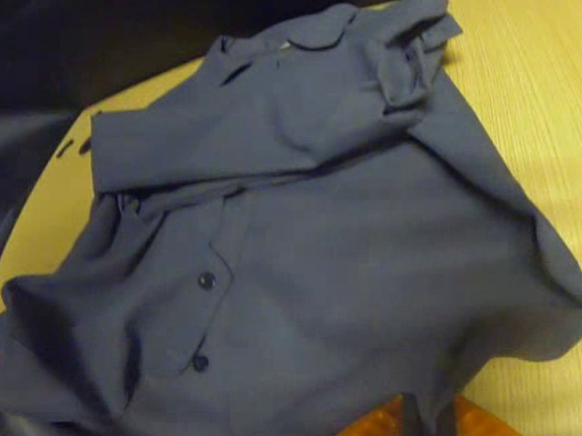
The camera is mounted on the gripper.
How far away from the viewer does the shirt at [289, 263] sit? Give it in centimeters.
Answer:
30.7 cm
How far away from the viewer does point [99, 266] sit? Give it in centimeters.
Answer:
38.1 cm
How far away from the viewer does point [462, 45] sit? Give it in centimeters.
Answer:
39.1 cm
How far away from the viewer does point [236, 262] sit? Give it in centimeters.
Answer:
33.0 cm
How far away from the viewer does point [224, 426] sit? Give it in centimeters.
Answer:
25.4 cm
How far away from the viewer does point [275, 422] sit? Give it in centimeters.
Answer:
24.0 cm
